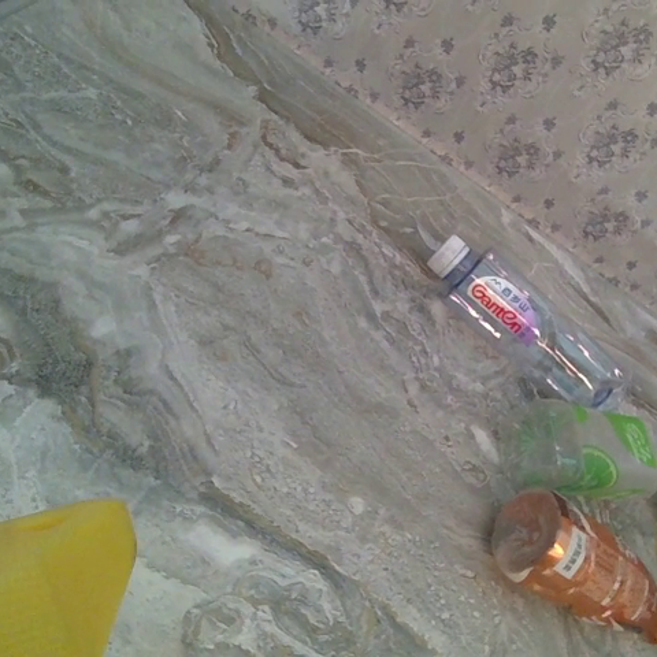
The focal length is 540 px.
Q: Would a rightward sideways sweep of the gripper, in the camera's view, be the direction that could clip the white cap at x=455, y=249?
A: yes
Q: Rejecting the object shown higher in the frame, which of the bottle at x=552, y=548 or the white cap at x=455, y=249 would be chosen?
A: the bottle
